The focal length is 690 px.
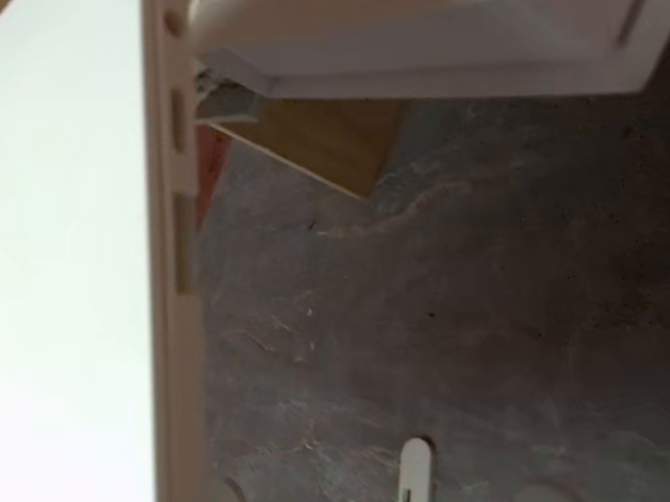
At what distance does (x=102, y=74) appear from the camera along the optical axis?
83 millimetres

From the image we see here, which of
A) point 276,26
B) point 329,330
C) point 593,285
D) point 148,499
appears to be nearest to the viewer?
point 148,499

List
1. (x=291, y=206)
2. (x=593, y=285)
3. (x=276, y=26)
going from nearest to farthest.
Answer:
(x=276, y=26) < (x=593, y=285) < (x=291, y=206)

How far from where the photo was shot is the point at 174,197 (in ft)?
0.253

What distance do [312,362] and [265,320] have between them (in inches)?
3.24

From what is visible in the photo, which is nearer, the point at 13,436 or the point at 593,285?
the point at 13,436

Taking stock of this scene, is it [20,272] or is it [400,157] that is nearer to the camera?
[20,272]

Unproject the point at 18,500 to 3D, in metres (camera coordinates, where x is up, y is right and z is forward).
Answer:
(-0.034, -0.045, 0.091)

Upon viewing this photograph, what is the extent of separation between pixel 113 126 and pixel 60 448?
0.039 meters

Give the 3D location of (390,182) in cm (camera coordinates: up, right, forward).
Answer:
(4.7, 3.5, 56.9)

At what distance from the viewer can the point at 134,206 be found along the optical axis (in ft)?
0.250

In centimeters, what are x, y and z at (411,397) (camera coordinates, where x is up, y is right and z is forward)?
(-9.0, 4.5, 48.3)

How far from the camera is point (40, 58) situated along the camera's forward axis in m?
0.097

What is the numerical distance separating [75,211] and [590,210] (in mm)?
392

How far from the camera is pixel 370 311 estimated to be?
538mm

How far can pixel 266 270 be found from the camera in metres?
0.657

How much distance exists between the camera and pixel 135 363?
0.074m

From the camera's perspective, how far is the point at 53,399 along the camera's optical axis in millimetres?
85

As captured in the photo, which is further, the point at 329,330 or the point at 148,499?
the point at 329,330

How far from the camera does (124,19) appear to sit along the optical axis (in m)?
0.080

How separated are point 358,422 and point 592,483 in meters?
0.162

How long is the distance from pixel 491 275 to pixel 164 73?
0.411 m
